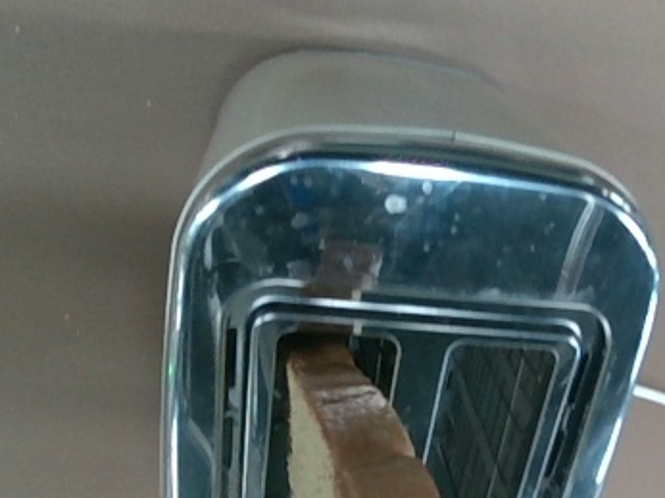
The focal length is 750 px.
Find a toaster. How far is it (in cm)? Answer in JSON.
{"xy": [375, 204], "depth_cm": 20.5}
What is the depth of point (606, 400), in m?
0.25
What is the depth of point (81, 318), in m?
0.39
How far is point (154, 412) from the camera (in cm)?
43.0
